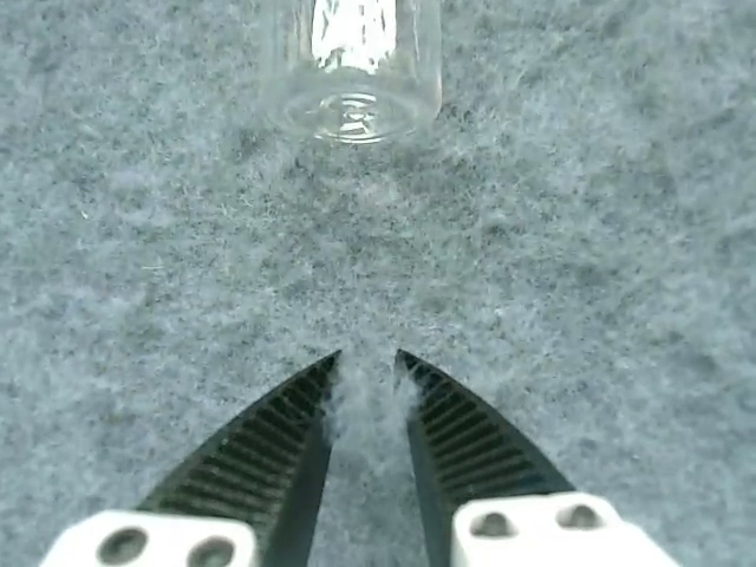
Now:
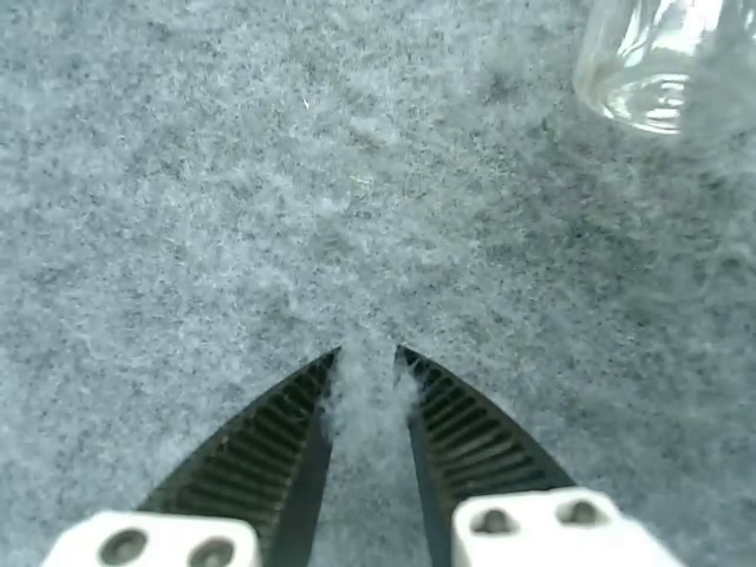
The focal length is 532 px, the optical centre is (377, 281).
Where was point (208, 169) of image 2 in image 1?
[16, 305]
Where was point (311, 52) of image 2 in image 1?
[76, 169]
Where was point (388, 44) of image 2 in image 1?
[140, 139]
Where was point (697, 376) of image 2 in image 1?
[500, 341]
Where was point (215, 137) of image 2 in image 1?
[14, 274]
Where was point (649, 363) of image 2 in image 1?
[455, 344]
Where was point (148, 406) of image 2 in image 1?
[27, 544]
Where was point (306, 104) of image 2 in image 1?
[85, 216]
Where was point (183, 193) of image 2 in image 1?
[0, 334]
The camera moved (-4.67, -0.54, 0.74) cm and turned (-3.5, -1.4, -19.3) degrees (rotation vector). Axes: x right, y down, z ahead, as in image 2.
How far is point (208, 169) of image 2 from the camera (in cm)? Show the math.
Match in image 1: (16, 305)
Lens distortion: small
Without the rotation = (16, 305) rotated by (3.5, 1.4, 19.3) degrees = (50, 156)
Parallax in x = 50 - 208 = -158 px
Pixels from centre = 50 - 377 = -327 px
Depth = (focal length * move right - pixels from centre * move ahead) / parallax = (532 * (-4.67) - (-327) * 0.74) / (-158) = (-2484.44 - (-241.98)) / (-158) = -2242.46 / (-158) = 14.2 cm
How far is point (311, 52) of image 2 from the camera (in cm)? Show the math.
Match in image 1: (76, 169)
Lens distortion: small
Without the rotation = (76, 169) rotated by (3.5, 1.4, 19.3) degrees = (146, 44)
Parallax in x = 146 - 311 = -165 px
Pixels from centre = 146 - 377 = -231 px
Depth = (focal length * move right - pixels from centre * move ahead) / parallax = (532 * (-4.67) - (-231) * 0.74) / (-165) = (-2484.44 - (-170.94)) / (-165) = -2313.5 / (-165) = 14.0 cm
